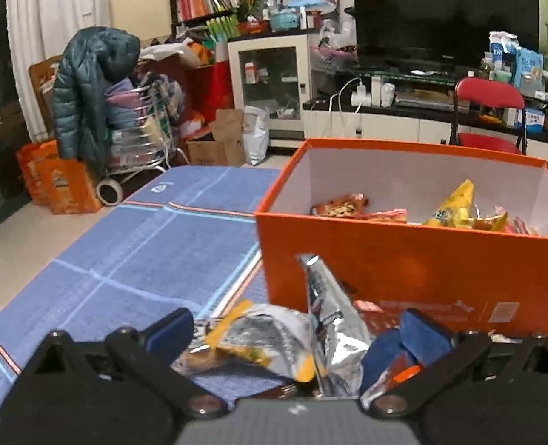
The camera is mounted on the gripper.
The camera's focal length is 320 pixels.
How far is it from the spot at pixel (477, 238) over to the spot at pixel (226, 41)?
A) 87 cm
B) 185 cm
C) 396 cm
Answer: B
Which is farther from the spot the photo was taken from, the spot at pixel (52, 215) or the spot at pixel (477, 238)?
A) the spot at pixel (477, 238)
B) the spot at pixel (52, 215)
Answer: B
Please report the distance between the lens and the spot at pixel (78, 218).
A) 90 cm
B) 143 cm
Answer: B
At what distance from the camera does the spot at pixel (226, 41) appear?
A) 104 cm
B) 162 cm
C) 66 cm
D) 42 cm
Answer: B
quick q: the spot at pixel (235, 144) farther from cam than the spot at pixel (340, 246)?
A) No
B) Yes
Answer: B
Depth reading at the spot at pixel (79, 250)?
A) 39 cm
B) 55 cm
Answer: A
